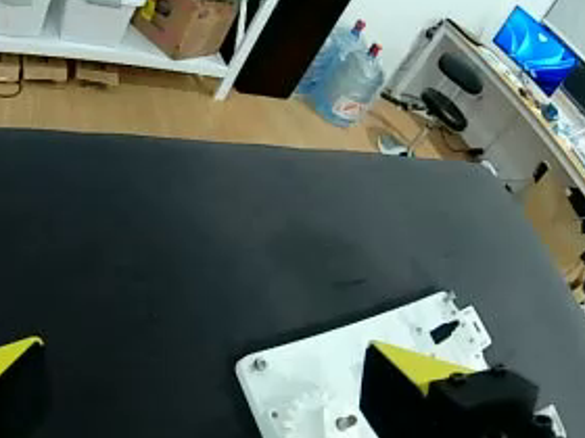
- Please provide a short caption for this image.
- Gripper over a white board on a dark table
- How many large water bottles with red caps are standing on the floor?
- There are two large water bottles with red caps.
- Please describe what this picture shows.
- The picture shows a dark table with a white board resting on it beside black and yellow gripper parts, with shelving, water bottles, a chair and a lit monitor in the background.
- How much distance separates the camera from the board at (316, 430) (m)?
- Approximately 0.27 m.
